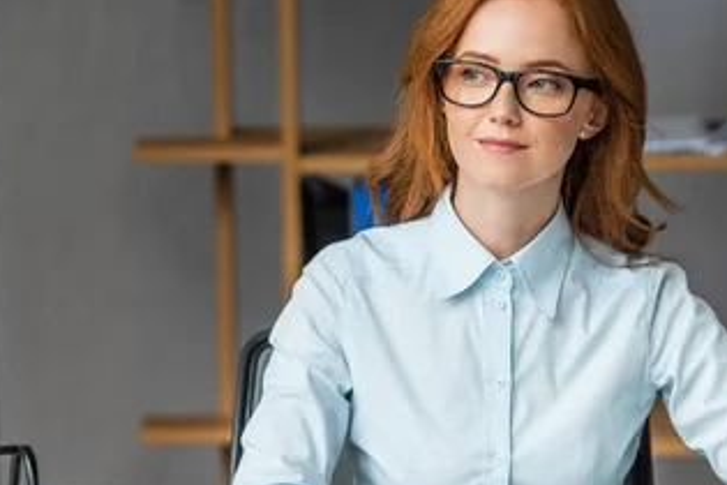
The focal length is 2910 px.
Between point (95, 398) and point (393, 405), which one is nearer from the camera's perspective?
point (393, 405)

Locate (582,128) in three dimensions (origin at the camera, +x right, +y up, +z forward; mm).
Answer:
(284, 148, 3766)

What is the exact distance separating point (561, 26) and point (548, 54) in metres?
0.05

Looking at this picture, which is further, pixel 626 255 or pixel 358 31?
pixel 358 31

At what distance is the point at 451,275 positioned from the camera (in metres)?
3.69

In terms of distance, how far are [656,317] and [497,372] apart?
0.82 feet

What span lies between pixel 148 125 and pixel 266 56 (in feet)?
0.92

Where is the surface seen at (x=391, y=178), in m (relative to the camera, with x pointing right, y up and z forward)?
(0.04, 0.09, 4.01)

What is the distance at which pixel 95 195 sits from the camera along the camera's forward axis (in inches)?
236

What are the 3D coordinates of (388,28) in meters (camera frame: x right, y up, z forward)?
(0.05, 0.44, 5.99)

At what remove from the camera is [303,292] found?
12.2 feet

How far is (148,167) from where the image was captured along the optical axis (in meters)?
6.00

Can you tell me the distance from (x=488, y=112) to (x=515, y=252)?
23 centimetres

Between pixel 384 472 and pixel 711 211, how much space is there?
2.58 meters

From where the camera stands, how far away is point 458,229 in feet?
12.2

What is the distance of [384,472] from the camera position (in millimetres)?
3621

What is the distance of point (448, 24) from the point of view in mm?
3695

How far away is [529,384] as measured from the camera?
366 centimetres

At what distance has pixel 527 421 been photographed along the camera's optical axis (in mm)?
3642

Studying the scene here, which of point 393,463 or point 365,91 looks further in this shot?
point 365,91

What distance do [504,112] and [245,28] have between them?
2.40 meters
